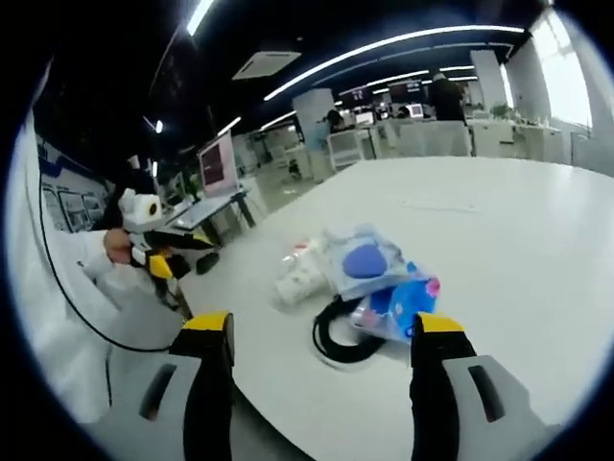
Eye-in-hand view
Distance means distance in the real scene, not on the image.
Prompt: What is the Euclidean distance between the spot at [381, 180] and the spot at [369, 380]?
Response: 74.8 cm

Prompt: From the viewpoint of this shot, is the spot at [369, 380] under 46 cm away? Yes or no?
Response: Yes

Prompt: Looking at this photo, would you say the spot at [295, 305] is nearer to the camera than the spot at [253, 390]? Yes or no?
Response: No

Prompt: Report the point-to-point distance between the spot at [248, 66] and the spot at [253, 390].
Response: 363.8 cm

